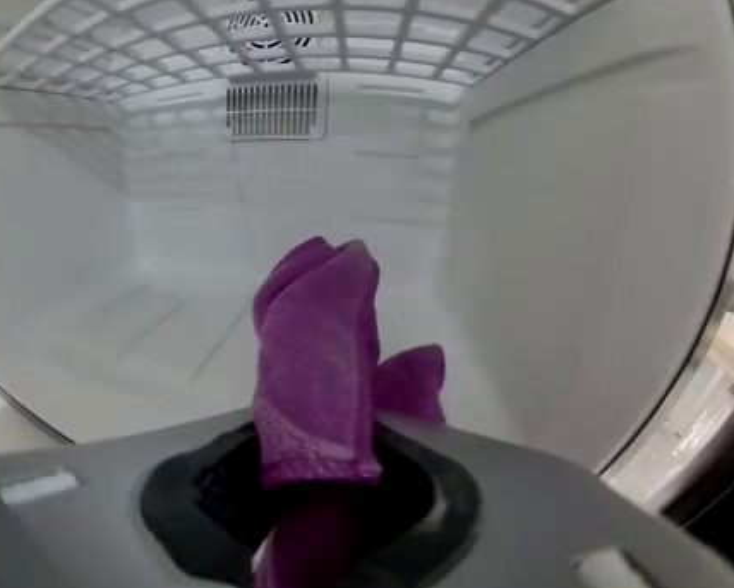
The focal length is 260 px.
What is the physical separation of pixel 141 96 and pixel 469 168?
324 millimetres

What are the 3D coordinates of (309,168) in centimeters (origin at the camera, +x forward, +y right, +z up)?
(21.3, -4.8, 11.2)

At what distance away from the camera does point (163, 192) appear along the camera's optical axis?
0.21 metres

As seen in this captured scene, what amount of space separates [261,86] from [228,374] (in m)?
0.24

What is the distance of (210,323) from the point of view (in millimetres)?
179

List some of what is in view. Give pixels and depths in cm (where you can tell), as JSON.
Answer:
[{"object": "wire shelf", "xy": [292, 0]}, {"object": "cloth", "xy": [321, 343]}, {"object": "fan grille", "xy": [270, 103], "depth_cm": 18.7}]

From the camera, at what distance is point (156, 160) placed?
0.632ft

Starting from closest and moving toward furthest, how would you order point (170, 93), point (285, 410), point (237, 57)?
point (285, 410) < point (237, 57) < point (170, 93)

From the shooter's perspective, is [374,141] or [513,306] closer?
[513,306]

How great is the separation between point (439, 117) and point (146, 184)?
0.30 meters

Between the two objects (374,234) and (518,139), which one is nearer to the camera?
(518,139)

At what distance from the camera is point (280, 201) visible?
0.22 meters

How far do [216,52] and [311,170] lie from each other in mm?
123

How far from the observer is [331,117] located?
0.642 ft

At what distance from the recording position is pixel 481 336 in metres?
0.17

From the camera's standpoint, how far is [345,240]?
0.24 meters

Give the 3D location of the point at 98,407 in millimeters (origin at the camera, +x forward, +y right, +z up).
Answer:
(92, -145, -67)

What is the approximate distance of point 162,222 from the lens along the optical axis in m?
0.22
